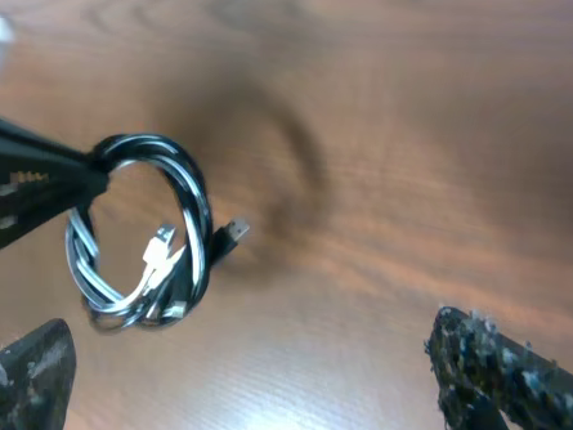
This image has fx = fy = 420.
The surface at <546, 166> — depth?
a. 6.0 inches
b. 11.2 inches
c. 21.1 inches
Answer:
b
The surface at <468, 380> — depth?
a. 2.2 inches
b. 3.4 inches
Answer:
b
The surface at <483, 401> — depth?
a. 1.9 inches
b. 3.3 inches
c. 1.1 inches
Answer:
b
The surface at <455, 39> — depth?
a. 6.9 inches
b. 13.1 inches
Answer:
b
